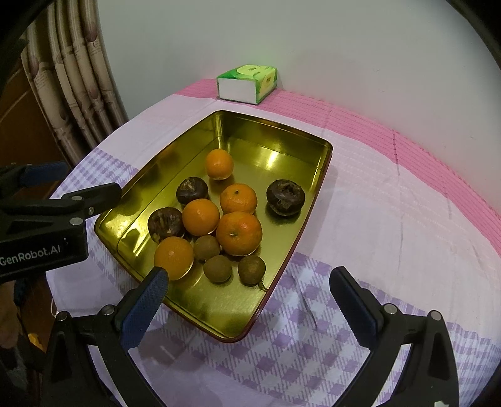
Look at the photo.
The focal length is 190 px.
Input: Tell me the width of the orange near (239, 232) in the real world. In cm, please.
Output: 4.1 centimetres
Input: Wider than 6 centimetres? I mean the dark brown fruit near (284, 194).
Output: No
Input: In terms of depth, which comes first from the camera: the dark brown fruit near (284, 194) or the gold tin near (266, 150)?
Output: The dark brown fruit
